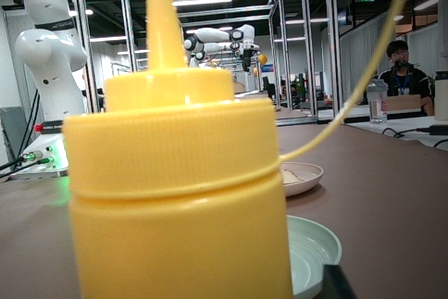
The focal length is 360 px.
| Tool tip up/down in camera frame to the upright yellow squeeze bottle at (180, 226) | Up |
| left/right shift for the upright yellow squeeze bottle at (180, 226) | 0.2 inches left |
